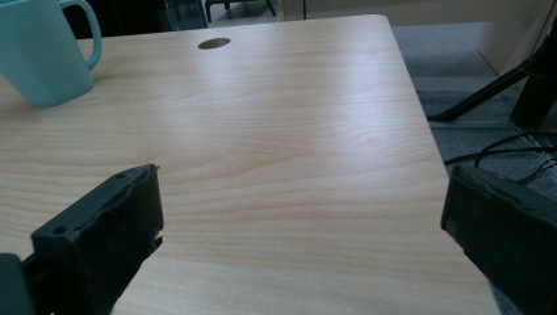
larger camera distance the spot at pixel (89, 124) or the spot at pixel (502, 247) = spot at pixel (89, 124)
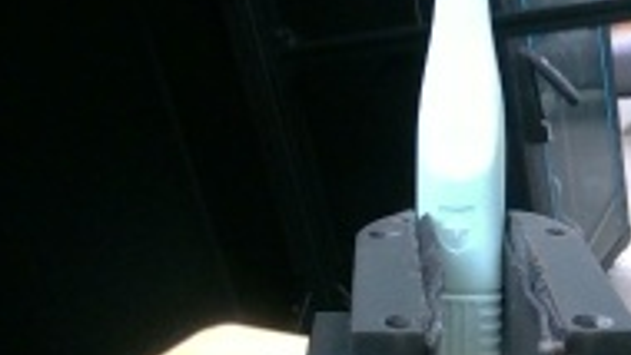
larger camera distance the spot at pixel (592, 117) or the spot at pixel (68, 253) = spot at pixel (592, 117)
